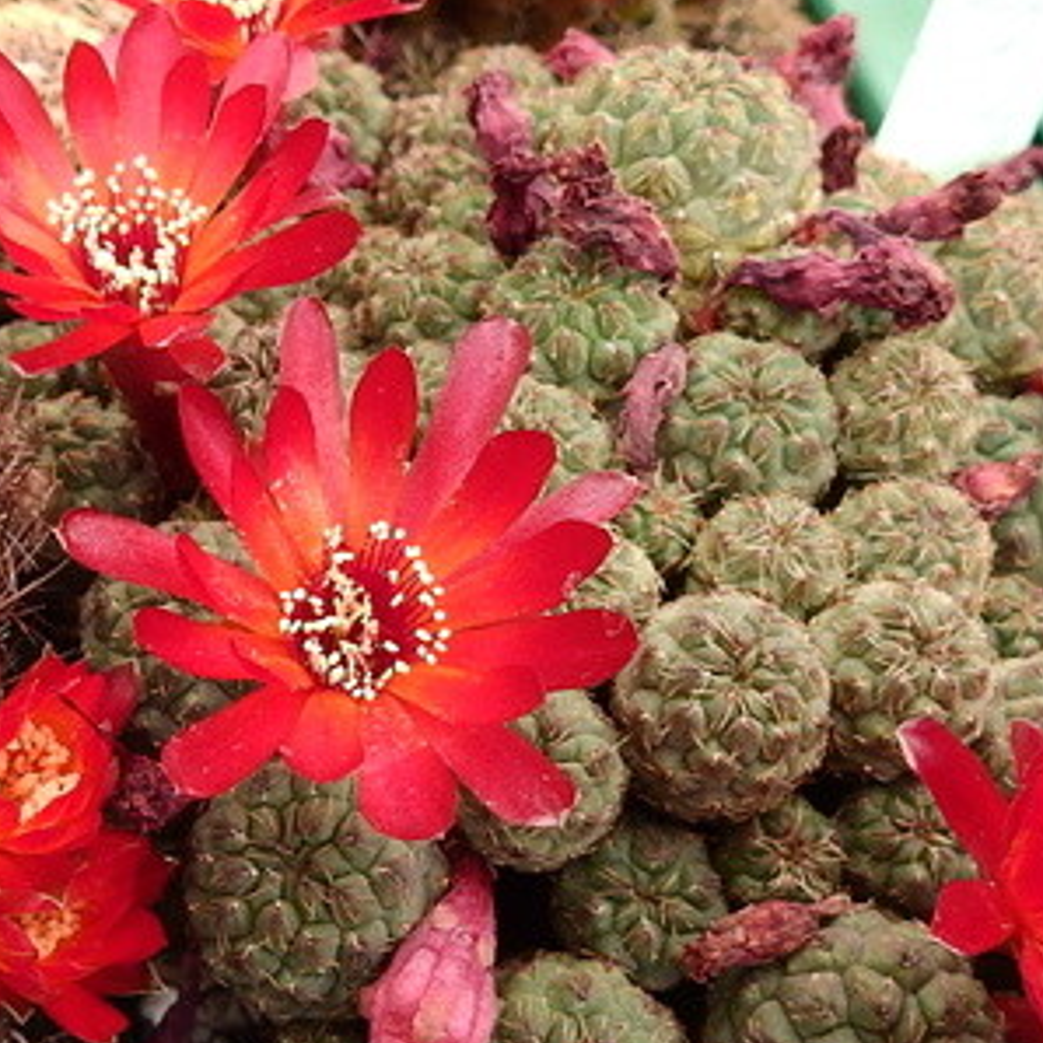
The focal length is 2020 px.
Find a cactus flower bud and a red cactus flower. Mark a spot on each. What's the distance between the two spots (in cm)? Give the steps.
Cactus flower bud: pixel (414, 1034), depth ≈ 16.4 cm
Red cactus flower: pixel (379, 586), depth ≈ 15.6 cm
Gap in the image plane ≈ 3.7 cm
Depth gap = 16.4 − 15.6 = 0.8 cm
Total distance = √(gap in the image plane² + depth gap²) = √(3.7² + 0.8²) = 3.8 cm
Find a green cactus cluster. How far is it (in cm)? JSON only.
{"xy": [747, 656], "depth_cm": 16.7}
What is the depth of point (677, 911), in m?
0.174
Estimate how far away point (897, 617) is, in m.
0.172
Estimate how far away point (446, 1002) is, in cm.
16.6
